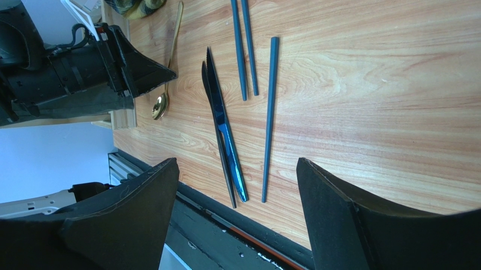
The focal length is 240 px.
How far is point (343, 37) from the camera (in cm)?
20.3
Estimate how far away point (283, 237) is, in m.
0.29
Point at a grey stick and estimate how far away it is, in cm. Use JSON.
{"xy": [270, 113], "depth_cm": 26.7}
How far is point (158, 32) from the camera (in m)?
0.45
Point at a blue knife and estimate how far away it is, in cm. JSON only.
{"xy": [226, 129], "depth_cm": 32.5}
